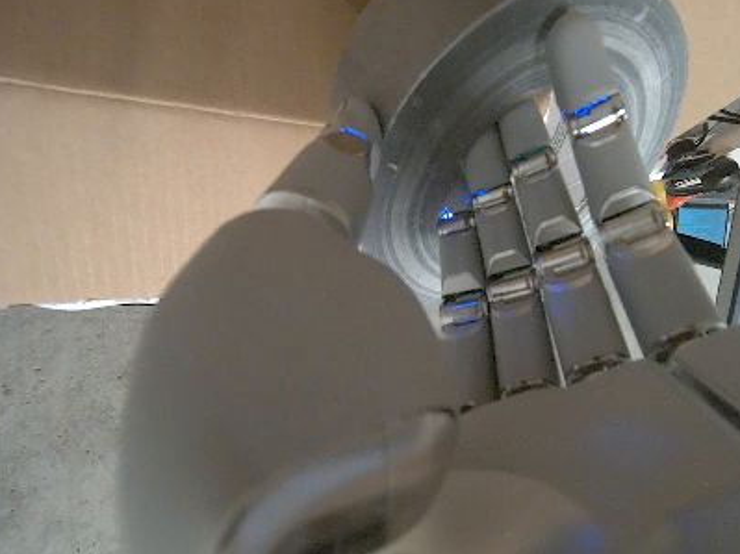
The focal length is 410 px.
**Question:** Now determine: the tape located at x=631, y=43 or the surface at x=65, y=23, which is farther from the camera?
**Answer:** Comparing the surface at x=65, y=23 and the tape located at x=631, y=43, the more distant object is the surface at x=65, y=23.

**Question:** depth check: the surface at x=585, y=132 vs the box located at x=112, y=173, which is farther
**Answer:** Of the surface at x=585, y=132 and the box located at x=112, y=173, the camera is farther from the box located at x=112, y=173.

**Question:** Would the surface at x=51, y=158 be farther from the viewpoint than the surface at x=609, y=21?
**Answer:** Yes.

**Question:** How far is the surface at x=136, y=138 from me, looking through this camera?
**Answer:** Along the camera's viewing axis, the surface at x=136, y=138 is 240 mm out.

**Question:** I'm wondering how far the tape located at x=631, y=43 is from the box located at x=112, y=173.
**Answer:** The vector from the box located at x=112, y=173 to the tape located at x=631, y=43 has a length of 249 mm.

